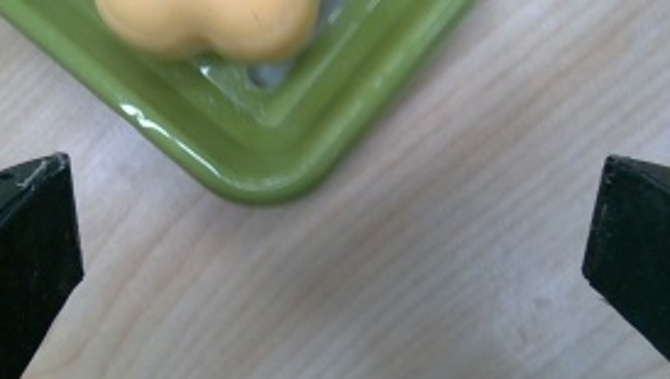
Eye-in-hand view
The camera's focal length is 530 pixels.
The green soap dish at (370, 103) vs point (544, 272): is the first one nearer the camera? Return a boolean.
True
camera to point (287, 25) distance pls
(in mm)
The depth is 117 mm.
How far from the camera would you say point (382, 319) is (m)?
0.168 m from the camera.
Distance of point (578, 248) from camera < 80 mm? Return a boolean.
False
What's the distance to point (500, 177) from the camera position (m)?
I'd estimate 0.161 m.
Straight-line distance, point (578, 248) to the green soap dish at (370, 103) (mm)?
Roughly 83 mm in a straight line.
